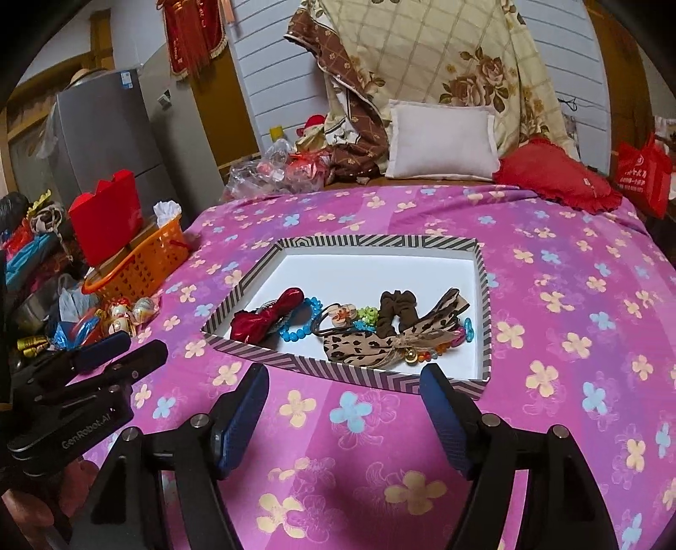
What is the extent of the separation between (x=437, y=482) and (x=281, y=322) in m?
0.242

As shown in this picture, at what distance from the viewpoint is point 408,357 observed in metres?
0.235

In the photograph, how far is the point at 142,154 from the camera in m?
0.927

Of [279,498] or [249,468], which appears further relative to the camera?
[249,468]

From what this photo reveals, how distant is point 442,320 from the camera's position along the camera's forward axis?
0.235 meters

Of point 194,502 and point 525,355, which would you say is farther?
point 525,355

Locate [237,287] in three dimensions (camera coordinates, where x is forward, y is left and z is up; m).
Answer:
(0.361, 0.150, 0.019)

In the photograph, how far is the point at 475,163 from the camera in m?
0.686

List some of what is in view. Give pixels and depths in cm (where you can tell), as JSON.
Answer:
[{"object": "blue bead bracelet", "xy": [300, 330]}, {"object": "orange basket", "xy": [144, 262], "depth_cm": 47.8}, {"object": "leopard-print bow", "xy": [368, 345], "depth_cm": 24.1}, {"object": "red satin bow", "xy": [266, 320], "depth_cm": 29.5}, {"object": "brown scrunchie", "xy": [395, 311], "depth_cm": 27.2}, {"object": "shallow striped box", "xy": [338, 372], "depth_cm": 23.3}]

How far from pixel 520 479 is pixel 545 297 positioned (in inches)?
9.09

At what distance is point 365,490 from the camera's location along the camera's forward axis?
16.5 cm

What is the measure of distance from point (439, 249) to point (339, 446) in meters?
0.290

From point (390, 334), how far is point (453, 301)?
0.070 m

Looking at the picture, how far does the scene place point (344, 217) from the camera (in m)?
0.552

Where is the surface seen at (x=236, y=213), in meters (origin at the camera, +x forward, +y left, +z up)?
(0.754, 0.331, 0.278)

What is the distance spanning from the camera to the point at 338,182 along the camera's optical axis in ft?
2.962

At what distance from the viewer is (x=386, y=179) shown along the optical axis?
838mm

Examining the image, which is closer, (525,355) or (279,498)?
(279,498)
